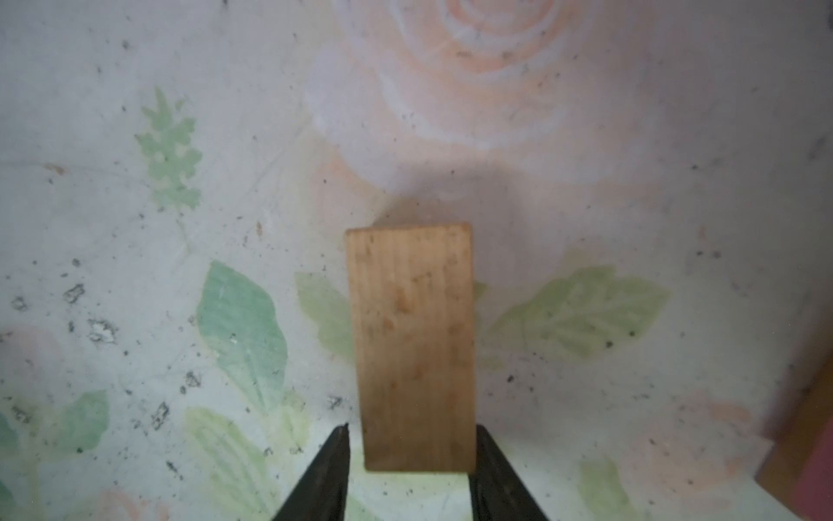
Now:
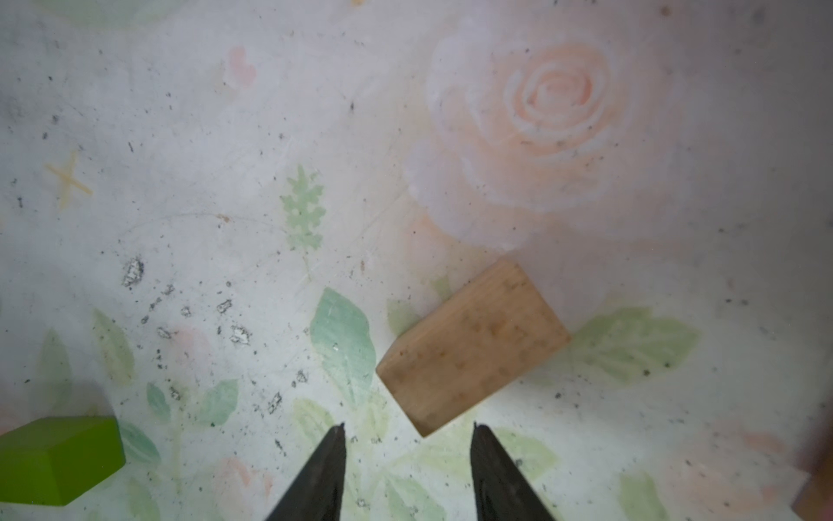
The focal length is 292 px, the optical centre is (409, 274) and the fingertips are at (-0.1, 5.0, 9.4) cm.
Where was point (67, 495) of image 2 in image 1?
out of view
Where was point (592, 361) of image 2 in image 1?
[548, 334]
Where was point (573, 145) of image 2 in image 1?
[522, 57]
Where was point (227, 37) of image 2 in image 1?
out of view
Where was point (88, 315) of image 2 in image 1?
out of view
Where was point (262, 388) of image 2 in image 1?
[141, 398]
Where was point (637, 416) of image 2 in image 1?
[599, 395]
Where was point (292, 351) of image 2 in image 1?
[175, 348]
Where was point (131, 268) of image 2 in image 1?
out of view
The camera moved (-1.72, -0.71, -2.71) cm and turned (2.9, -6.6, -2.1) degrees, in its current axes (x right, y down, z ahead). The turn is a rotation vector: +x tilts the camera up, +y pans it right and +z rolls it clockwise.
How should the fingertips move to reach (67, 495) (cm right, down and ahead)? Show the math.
In image 1: out of view, so can't triangulate
Depth ≈ 14.9 cm
Right of the camera ≈ -17.6 cm
Down from the camera ≈ 10.5 cm
Offset = (right, down, depth) - fingertips = (-17.6, 10.5, 14.9) - (-0.1, 5.0, 9.4) = (-17.5, 5.5, 5.5) cm
Between the fingers? no
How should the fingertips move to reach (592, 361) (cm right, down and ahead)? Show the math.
In image 1: (548, 334)
Lens distortion: small
With the camera's turn undone = (548, 334) rotated by (-2.9, 6.6, 2.1) degrees = (591, 360)
Disparity in x = 591 - 592 = -1 px, too small to triangulate
Depth ≈ 11.7 cm
Right of the camera ≈ 7.4 cm
Down from the camera ≈ 3.2 cm
Offset = (right, down, depth) - fingertips = (7.4, 3.2, 11.7) - (-0.1, 5.0, 9.4) = (7.5, -1.8, 2.3) cm
Between the fingers? no
